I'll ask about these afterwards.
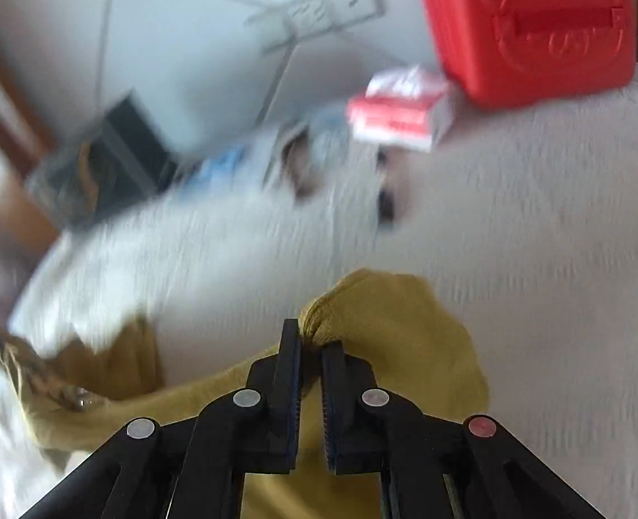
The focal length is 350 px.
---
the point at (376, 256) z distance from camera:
31 cm.
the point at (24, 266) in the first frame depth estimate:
106 cm.
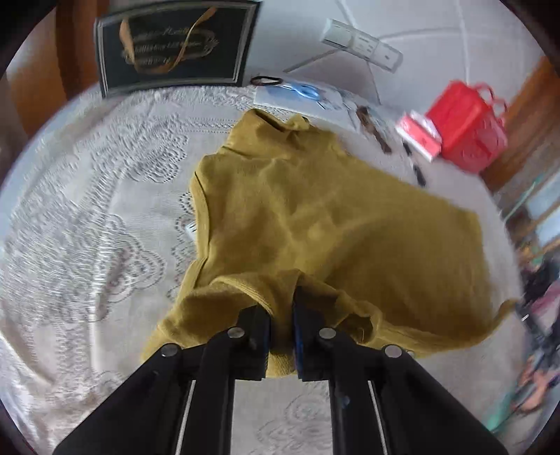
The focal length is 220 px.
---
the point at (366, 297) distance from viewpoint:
20 cm.
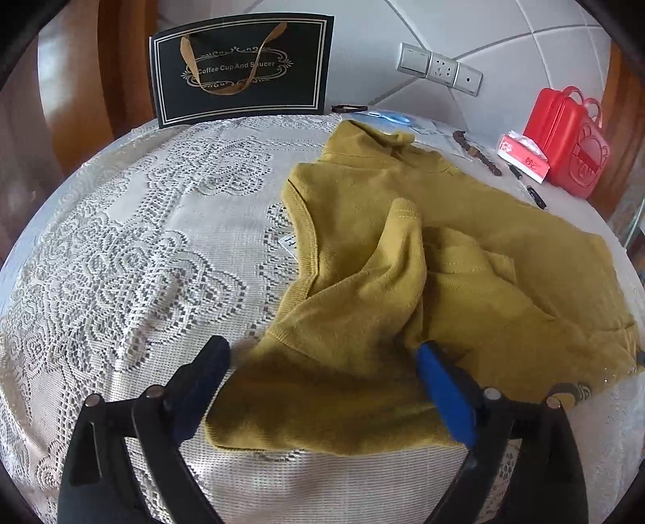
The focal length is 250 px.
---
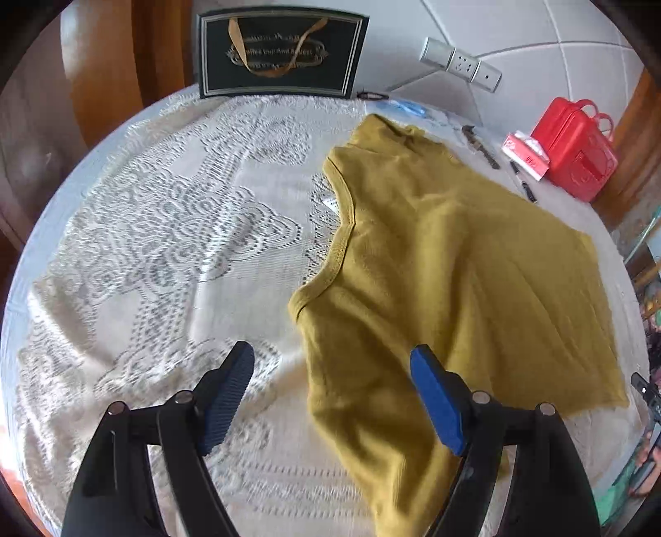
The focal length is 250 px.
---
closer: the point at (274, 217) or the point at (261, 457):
The point at (261, 457).
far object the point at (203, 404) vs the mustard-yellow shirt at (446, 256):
The mustard-yellow shirt at (446, 256).
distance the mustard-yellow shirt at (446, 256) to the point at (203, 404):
21 cm.
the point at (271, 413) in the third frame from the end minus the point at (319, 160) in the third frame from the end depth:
-13 cm.
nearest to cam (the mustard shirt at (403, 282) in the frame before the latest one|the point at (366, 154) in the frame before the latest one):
The mustard shirt at (403, 282) in the frame before the latest one.
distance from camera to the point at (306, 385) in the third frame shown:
10 cm.
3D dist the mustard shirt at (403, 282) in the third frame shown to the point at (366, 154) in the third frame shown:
15 cm.
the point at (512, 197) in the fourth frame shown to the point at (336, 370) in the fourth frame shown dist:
38 cm.
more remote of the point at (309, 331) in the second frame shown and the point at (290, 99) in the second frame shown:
The point at (290, 99) in the second frame shown.
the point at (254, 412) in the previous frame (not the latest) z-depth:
9 cm.
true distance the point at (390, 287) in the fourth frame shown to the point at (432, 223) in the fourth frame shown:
9 cm.
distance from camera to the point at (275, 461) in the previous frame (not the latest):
8 cm.
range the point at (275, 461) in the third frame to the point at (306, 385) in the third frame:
4 cm.
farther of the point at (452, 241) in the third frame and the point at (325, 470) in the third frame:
The point at (452, 241) in the third frame.
